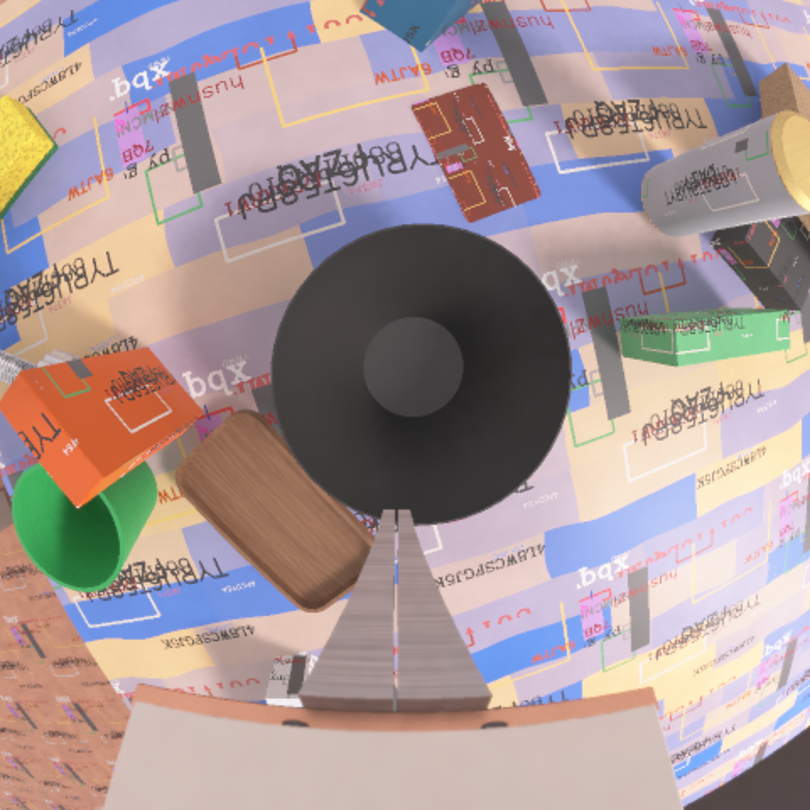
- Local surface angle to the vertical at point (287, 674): 0°
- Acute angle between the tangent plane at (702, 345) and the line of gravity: 90°
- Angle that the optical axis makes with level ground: 78°
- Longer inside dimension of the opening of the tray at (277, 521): 0.130 metres
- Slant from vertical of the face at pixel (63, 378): 0°
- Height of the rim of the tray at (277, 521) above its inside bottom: 0.009 metres
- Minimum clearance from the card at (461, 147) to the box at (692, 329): 0.095 metres
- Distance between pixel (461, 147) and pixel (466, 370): 0.140 metres
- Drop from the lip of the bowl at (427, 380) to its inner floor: 0.060 metres
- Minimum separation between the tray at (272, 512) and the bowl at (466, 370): 0.041 metres
